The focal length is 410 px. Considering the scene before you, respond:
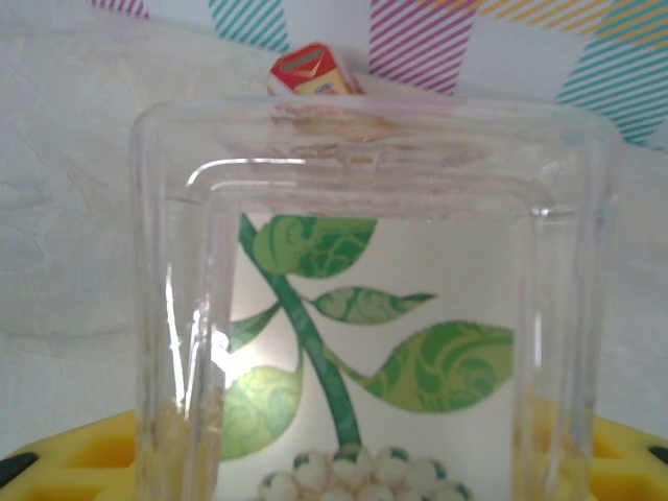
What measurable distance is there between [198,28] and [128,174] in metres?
0.19

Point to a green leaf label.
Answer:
(365, 344)

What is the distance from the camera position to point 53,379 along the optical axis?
0.31m

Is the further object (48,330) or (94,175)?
(94,175)

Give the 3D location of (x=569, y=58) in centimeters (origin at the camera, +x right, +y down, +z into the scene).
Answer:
(19.3, -15.5, 32.6)

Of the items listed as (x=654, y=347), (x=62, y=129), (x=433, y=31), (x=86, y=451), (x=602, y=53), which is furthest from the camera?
(x=62, y=129)

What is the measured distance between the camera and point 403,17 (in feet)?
1.14

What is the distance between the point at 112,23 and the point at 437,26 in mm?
367

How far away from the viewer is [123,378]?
1.008 ft

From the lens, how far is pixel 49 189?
38.0 centimetres

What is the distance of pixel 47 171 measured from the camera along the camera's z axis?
1.273 ft

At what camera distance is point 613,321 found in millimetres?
300

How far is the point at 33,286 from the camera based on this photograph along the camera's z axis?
34.2cm

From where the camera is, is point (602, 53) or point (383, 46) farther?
point (383, 46)

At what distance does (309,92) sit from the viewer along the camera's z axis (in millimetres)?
319

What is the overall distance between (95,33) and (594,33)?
49.4 cm

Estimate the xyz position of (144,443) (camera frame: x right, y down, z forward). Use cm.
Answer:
(-3.1, 3.2, 6.9)

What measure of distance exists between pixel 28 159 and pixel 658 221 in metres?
0.56
